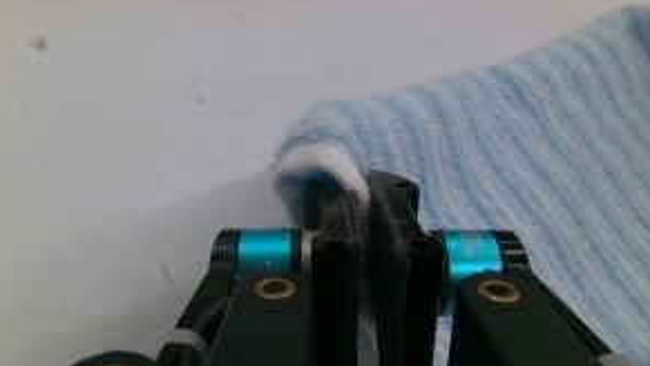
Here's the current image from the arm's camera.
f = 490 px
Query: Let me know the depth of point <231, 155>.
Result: approximately 16.1 centimeters
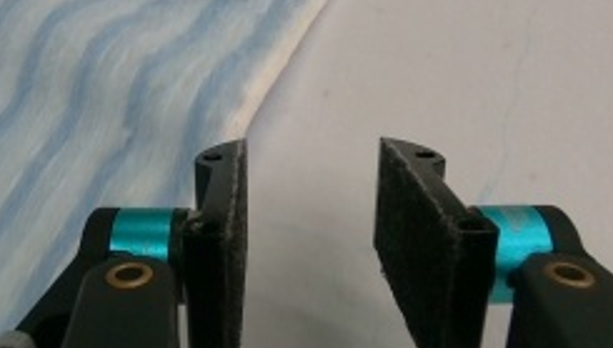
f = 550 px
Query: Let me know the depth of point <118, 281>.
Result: approximately 6.6 centimeters
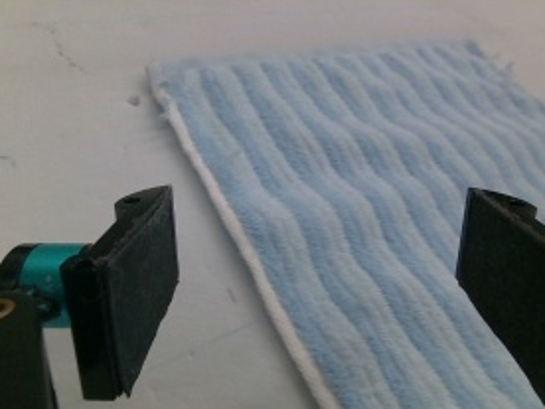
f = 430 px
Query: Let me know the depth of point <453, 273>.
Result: approximately 18.2 centimeters
